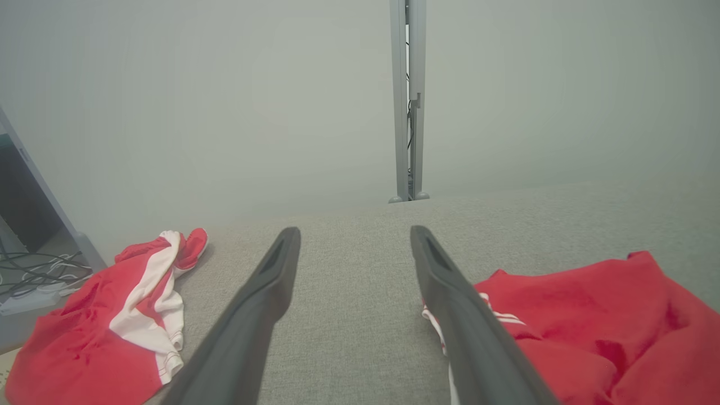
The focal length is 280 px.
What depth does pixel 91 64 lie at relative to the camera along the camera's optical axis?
0.58 meters

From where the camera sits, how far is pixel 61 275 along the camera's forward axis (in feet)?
3.28

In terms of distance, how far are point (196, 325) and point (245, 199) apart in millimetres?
534

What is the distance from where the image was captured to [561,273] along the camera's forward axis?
23.0 centimetres

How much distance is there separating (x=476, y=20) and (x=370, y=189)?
1.482ft

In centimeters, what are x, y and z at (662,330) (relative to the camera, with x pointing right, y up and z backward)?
(20.8, -7.8, -17.6)

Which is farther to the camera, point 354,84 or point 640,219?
point 354,84

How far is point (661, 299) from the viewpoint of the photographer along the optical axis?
0.20 meters

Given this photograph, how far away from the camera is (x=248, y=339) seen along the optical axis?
0.211 feet

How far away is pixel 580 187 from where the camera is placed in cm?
46.1

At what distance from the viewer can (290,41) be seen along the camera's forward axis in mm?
581

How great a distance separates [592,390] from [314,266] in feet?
0.89

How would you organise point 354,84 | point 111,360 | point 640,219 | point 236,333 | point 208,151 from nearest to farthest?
point 236,333 < point 111,360 < point 640,219 < point 354,84 < point 208,151

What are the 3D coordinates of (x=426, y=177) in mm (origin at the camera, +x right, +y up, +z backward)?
(186, 108, -763)

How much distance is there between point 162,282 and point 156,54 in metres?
0.55

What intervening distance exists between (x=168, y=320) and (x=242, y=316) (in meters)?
0.28

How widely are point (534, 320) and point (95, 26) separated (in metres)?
0.91

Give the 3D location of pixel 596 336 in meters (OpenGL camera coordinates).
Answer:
(0.161, -0.081, -0.180)

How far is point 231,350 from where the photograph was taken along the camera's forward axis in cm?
6.0

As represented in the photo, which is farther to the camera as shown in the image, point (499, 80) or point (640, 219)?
point (499, 80)

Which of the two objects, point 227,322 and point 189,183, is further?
point 189,183

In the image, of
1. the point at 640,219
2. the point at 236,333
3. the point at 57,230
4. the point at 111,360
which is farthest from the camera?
the point at 57,230

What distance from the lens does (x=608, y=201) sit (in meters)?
0.40
